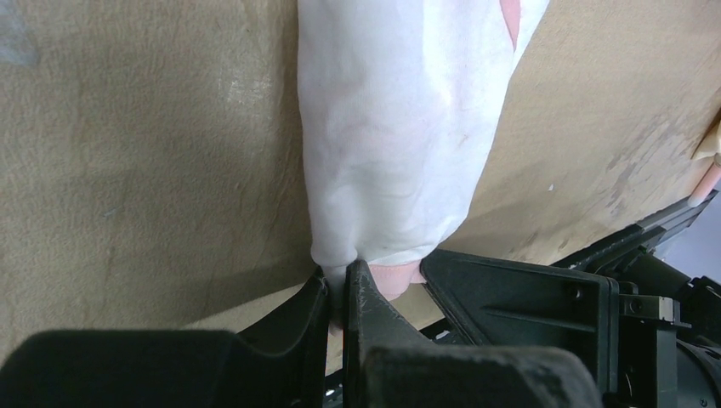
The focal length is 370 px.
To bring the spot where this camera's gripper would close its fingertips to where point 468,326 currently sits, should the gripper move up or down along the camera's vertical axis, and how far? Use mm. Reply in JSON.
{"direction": "down", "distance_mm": 29}

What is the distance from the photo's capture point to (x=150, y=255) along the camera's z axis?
0.339ft

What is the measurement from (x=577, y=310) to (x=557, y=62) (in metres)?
0.111

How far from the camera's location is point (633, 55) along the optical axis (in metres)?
0.196

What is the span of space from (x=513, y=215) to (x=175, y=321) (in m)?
0.188

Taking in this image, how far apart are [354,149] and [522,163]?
126 millimetres

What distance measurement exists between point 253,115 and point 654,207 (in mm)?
514

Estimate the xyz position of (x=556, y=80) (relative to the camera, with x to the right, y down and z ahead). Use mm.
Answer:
(88, -59, 168)

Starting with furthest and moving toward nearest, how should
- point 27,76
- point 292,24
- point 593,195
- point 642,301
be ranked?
point 593,195 > point 642,301 > point 292,24 > point 27,76

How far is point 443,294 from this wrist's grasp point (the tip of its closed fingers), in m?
0.050

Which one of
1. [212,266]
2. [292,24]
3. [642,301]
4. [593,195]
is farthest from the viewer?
[593,195]

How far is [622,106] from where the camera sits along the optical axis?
0.737 ft

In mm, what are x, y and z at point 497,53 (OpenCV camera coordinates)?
(41, -48, 113)

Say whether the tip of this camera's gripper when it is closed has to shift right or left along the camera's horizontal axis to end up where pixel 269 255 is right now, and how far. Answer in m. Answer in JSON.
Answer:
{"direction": "left", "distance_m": 0.027}

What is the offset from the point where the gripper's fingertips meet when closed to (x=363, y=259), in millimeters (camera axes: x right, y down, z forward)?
(7, -5, -10)

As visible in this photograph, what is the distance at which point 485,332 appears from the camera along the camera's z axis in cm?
16.4

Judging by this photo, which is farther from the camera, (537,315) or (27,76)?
(537,315)

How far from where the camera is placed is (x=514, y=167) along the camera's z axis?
0.631ft

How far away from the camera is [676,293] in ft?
1.298

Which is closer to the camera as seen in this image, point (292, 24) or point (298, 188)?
point (292, 24)

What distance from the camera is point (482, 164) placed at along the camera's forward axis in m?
0.140

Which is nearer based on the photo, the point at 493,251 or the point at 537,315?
the point at 537,315

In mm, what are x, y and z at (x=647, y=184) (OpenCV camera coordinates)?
(281, -23, 360)

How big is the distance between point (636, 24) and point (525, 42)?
4.29 inches

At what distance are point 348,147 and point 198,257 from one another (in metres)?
0.058

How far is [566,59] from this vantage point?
16.3 centimetres

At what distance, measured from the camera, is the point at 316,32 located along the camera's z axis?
89 millimetres
